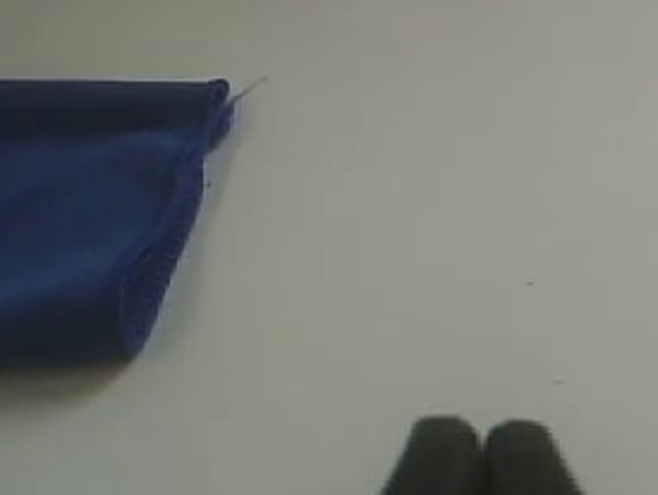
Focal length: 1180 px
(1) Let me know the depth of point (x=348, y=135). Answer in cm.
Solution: About 48.9 cm
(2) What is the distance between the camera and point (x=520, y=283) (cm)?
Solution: About 39.9 cm
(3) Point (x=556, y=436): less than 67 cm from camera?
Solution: Yes
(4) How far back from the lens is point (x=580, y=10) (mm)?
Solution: About 557 mm
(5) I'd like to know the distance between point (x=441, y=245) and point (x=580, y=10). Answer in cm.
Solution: About 19.5 cm
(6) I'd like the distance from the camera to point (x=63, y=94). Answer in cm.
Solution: About 49.4 cm
